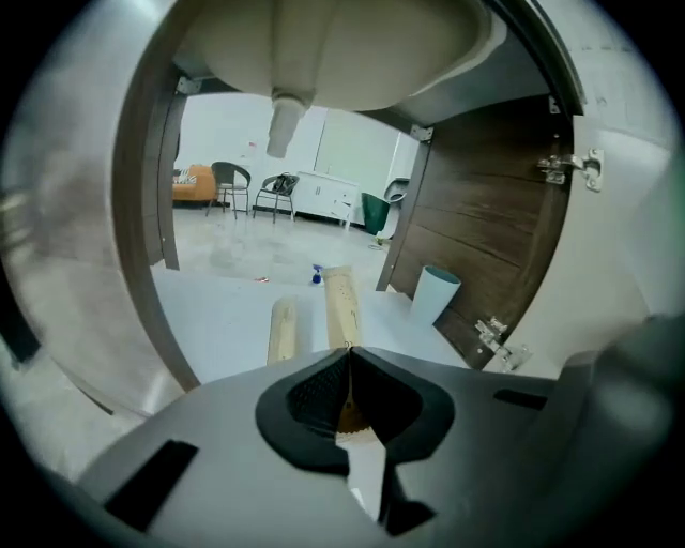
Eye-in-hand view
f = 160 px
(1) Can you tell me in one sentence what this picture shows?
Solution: A gripper reaches into an open cabinet beneath a sink, with a couple of packets and a cup on its white floor and a room with chairs visible beyond.
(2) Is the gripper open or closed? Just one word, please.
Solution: Closed
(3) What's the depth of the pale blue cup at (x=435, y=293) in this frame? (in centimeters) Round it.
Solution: It's roughly 29 cm from the lens.
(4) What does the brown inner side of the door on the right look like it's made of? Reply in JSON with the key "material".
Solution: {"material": "wood"}
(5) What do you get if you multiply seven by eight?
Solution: Seven times eight is fifty-six.
